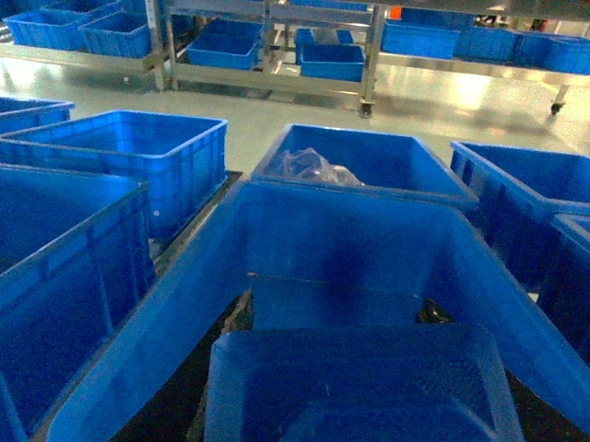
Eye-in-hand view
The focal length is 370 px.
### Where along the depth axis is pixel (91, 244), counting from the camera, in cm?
Depth: 40.5 cm.

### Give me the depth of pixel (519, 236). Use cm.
Depth: 61.8 cm.

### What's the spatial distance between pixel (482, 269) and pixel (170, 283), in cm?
I'd say 32.0 cm.

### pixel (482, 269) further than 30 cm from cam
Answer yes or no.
yes

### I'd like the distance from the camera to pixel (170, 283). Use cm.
30.2 cm.

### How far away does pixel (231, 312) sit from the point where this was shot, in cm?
It's about 9.4 cm away.

